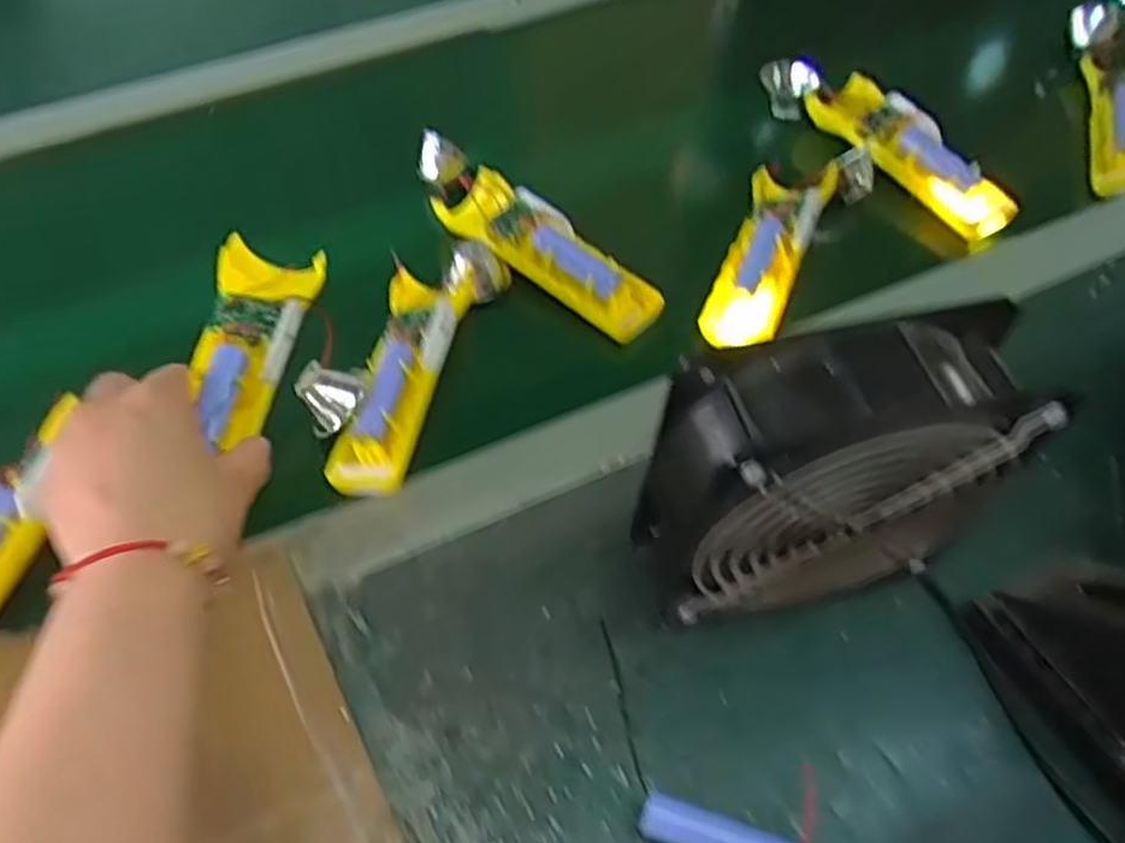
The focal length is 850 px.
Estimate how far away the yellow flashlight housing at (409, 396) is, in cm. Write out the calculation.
Opposite edges: (467, 266), (384, 496)
True size ~ 14.6 cm
Size in pixels = sqrt((467 - 384)**2 + (496 - 266)**2) = 245 px
Distance from the camera = focal length * true size / size in pixels = 850 * 14.6 / 245 = 50.7 cm
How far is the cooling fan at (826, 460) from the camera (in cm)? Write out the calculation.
Opposite edges: (639, 499), (1070, 419)
True size ~ 20.5 cm
Size in pixels = sqrt((1070 - 639)**2 + (499 - 419)**2) = 438 px
Distance from the camera = focal length * true size / size in pixels = 850 * 20.5 / 438 = 39.8 cm
